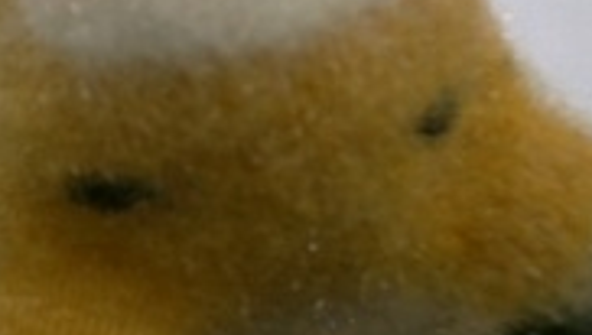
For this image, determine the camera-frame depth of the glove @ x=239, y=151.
approximately 5.4 cm
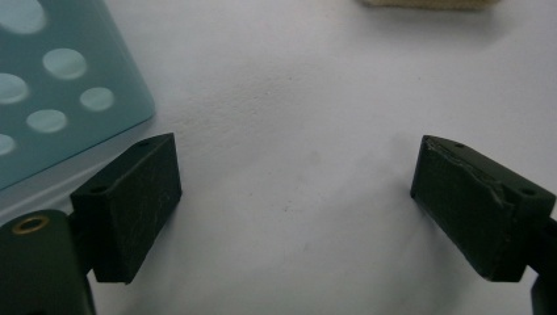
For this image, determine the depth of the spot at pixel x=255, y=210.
approximately 9.8 cm
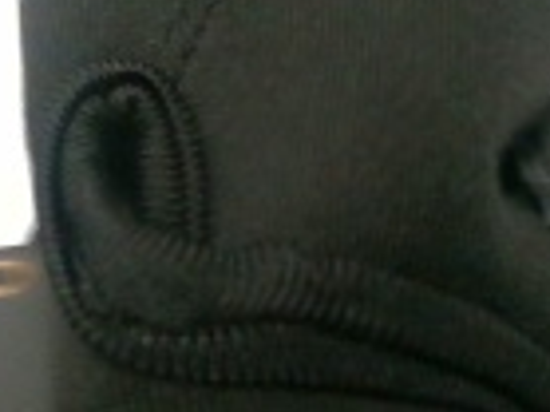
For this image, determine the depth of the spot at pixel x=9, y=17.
approximately 12.1 cm
